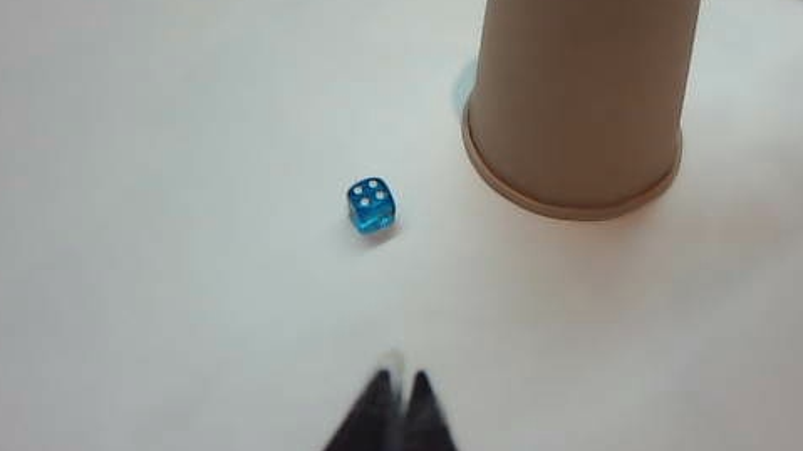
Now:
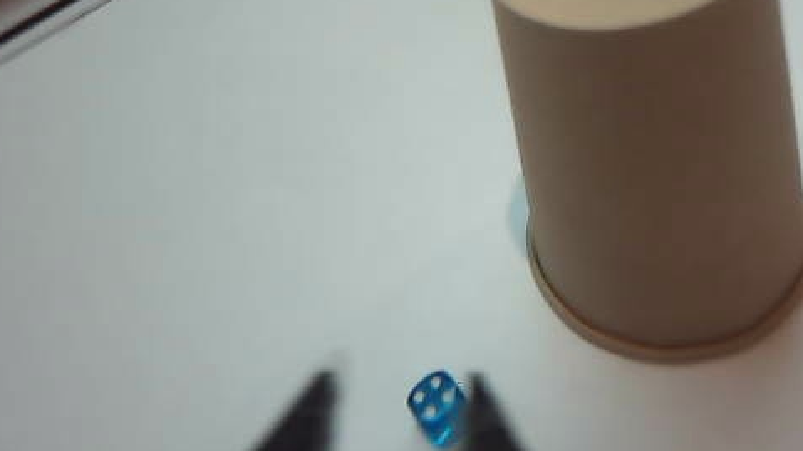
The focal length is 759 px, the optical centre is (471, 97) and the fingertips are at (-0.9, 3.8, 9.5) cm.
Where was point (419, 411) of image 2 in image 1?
[356, 200]
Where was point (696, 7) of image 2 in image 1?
out of view
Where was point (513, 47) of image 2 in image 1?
out of view
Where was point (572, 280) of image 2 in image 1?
[494, 138]
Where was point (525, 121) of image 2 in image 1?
[498, 2]
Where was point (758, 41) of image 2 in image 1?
out of view
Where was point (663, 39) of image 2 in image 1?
out of view
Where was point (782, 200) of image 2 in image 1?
[664, 114]
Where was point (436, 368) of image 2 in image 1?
[375, 176]
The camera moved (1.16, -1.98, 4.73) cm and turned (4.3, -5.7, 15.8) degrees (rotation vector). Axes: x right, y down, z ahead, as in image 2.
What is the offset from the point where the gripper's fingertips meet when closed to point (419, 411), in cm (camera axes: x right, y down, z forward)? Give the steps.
Match in image 1: (356, 200)
Lens distortion: small
Without the rotation = (356, 200) rotated by (-4.3, 5.7, -15.8) degrees = (471, 274)
Disparity in y = 274 − 411 = -137 px
Pixels from centre = 274 − 97 = 177 px
Depth = (focal length × move down − pixels from centre × move ahead) / disparity = (759 × (-1.98) − 177 × 4.73) / (-137) = (-1502.82 − 837.21) / (-137) = -2340.03 / (-137) = 17.1 cm
Right of the camera = (x − centre x) × depth / focal length = (419 − 471) × 17.1 / 759 = -1.2 cm
Down from the camera = (y − centre y) × depth / focal length = (411 − 97) × 17.1 / 759 = 7.1 cm
From the fingertips = (right, down, depth) − fingertips = (-1.2, 7.1, 17.1) − (-0.9, 3.8, 9.5) = (-0.3, 3.3, 7.6) cm
Between the fingers? no
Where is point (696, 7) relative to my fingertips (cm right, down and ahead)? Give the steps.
Match in image 1: out of view, so can't triangulate
Depth by eye ≈ 12.5 cm
Right of the camera = (x − centre x) × depth / focal length = (696 − 471) × 12.5 / 759 = 3.7 cm
Down from the camera = (y − centre y) × depth / focal length = (7 − 97) × 12.5 / 759 = -1.5 cm
From the fingertips = (right, down, depth) − fingertips = (3.7, -1.5, 12.5) − (-0.9, 3.8, 9.5) = (4.6, -5.3, 3.0) cm
Between the fingers? no
